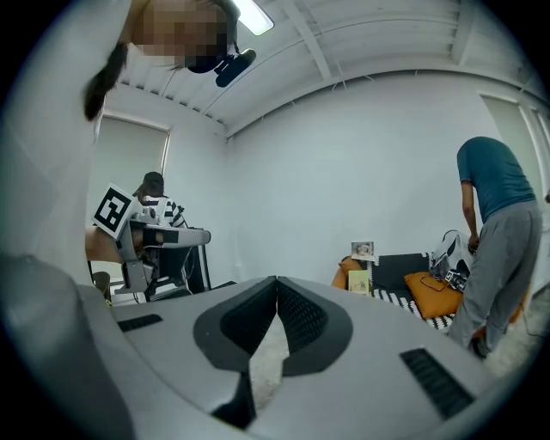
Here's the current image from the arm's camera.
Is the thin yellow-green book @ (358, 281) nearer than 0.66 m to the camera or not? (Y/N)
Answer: N
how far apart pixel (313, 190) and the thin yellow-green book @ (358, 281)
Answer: 1.02 m
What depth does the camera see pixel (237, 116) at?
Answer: 1.90 m
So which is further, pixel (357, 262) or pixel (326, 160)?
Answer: Pixel (326, 160)
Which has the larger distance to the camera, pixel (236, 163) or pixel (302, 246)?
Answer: Pixel (236, 163)
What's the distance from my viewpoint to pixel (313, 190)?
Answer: 1.43 m
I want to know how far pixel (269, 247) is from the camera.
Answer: 1.76 m
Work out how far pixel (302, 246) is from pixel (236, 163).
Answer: 1.76 m
